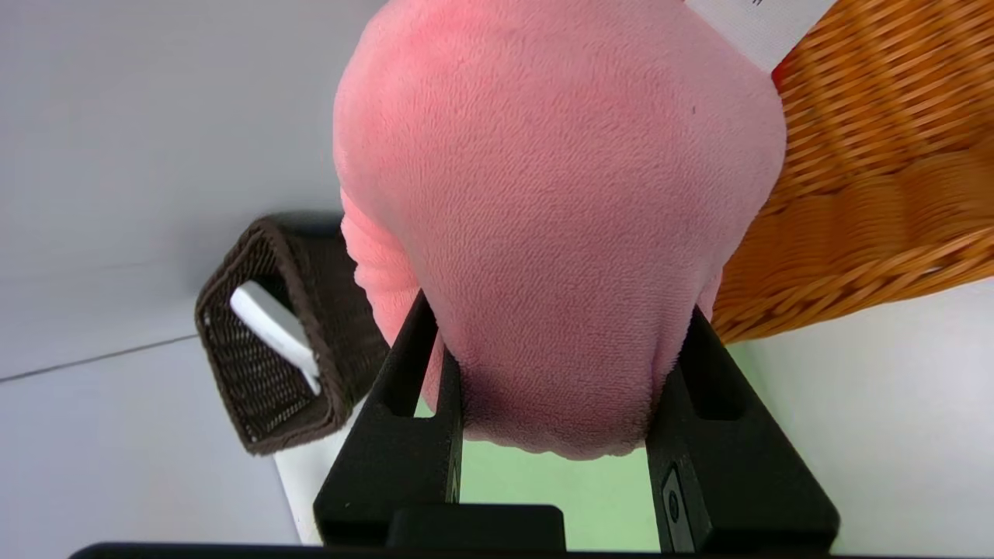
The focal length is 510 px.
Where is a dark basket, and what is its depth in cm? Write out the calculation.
Location: (301, 265)
Opposite edges: (247, 229), (329, 433)
Apparent span = √((329 - 247)² + (433 - 229)²) = 220 px
Real span ≈ 19.8 cm
Depth = focal length · real span / apparent span = 510 · 19.8 / 220 = 45.9 cm
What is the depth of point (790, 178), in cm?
23.8
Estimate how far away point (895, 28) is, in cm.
20.3
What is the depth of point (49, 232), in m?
0.34
